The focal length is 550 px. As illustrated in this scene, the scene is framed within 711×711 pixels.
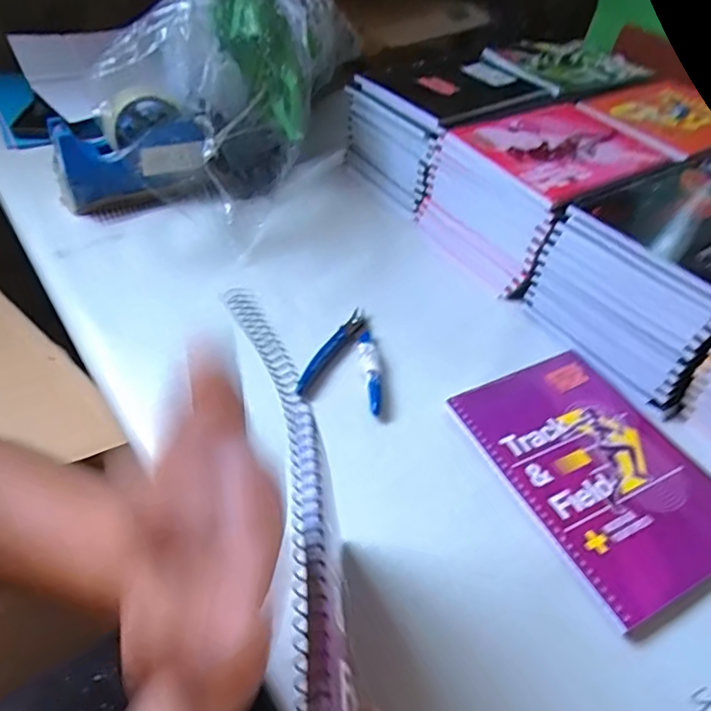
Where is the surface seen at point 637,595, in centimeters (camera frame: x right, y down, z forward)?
(18.0, 15.3, 35.3)

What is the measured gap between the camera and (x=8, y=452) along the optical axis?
275mm

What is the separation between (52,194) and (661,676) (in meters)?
0.70

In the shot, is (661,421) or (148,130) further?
(148,130)

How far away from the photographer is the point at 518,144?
0.57 m

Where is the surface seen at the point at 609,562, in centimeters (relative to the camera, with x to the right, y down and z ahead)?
(17.0, 13.8, 36.8)

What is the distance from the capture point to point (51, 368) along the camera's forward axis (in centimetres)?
62.8

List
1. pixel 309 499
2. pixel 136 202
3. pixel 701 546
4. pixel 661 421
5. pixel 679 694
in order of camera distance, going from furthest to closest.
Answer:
1. pixel 136 202
2. pixel 661 421
3. pixel 701 546
4. pixel 679 694
5. pixel 309 499

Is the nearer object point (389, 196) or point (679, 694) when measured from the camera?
point (679, 694)

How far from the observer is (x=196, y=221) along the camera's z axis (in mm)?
601

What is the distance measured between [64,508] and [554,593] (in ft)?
0.96

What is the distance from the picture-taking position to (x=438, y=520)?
389mm

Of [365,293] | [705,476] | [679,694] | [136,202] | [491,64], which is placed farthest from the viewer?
[491,64]

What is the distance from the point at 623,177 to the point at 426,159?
0.20 meters

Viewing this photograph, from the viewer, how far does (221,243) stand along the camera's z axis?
58.2 cm

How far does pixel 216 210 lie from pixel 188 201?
4.3 cm

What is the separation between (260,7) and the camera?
59.0 centimetres

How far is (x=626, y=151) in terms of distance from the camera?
578 millimetres

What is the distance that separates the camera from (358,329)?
20.09 inches

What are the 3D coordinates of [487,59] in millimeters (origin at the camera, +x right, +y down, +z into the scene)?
(175, -391, 729)

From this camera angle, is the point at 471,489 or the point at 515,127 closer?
the point at 471,489

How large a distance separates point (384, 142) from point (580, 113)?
231mm

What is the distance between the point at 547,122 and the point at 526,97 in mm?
74
